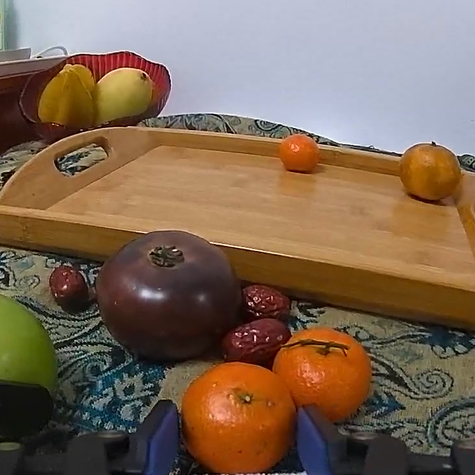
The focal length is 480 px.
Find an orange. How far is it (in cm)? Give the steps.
Location: (237, 410)
Opposite edges: (238, 362), (238, 473)
Size in pixels = 473 − 362 = 111 px
Actual size ≈ 3.6 cm
Depth = focal length × actual size ÷ size in pixels = 480 × 3.6 ÷ 111 = 15.6 cm
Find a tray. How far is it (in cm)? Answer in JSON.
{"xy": [341, 235], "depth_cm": 30.3}
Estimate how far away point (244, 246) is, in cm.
24.3
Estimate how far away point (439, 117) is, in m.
0.686
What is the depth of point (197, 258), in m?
0.210
